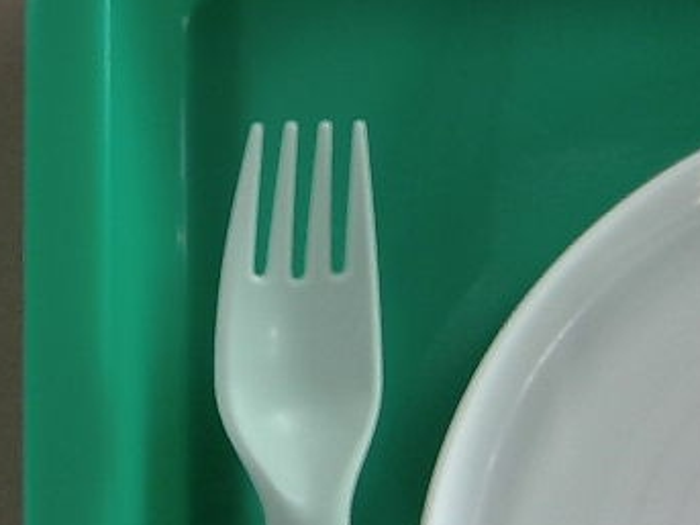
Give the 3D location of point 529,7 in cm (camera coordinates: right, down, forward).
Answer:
(3.5, -5.0, 18.9)

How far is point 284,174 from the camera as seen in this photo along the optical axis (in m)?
0.182

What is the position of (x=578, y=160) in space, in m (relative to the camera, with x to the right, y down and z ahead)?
(0.044, -0.020, 0.191)

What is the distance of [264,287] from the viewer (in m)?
0.171

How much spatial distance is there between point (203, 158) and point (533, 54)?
0.223ft

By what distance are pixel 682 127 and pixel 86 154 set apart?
0.116 m

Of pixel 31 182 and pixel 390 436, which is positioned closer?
pixel 31 182

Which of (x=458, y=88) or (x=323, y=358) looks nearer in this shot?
(x=323, y=358)

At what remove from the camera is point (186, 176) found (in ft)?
0.600

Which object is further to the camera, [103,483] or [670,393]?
[670,393]

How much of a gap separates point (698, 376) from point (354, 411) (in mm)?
69

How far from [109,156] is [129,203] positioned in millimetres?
11

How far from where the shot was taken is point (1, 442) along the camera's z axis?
0.183m

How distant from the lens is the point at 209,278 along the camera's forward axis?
0.602ft

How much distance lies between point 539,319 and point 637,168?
0.040 meters

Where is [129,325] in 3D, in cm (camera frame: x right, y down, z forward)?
(-3.8, 1.1, 16.0)

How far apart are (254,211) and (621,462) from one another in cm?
8.3

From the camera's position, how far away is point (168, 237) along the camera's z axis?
6.94 inches

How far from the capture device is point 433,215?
0.188 metres

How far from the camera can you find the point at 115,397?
6.05 inches

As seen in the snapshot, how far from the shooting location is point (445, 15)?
188 mm
